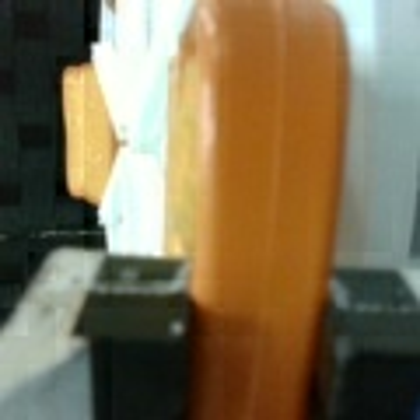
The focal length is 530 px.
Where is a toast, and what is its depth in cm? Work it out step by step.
Location: (264, 201)
Edge pixels: (202, 209), (335, 211)
Apparent span = sqrt((335 - 202)**2 + (211 - 209)**2) = 133 px
Actual span ~ 1.4 cm
Depth = focal length * actual span / apparent span = 530 * 1.4 / 133 = 5.6 cm
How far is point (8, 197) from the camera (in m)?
0.62
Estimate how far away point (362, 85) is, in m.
0.09
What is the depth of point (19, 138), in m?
0.60
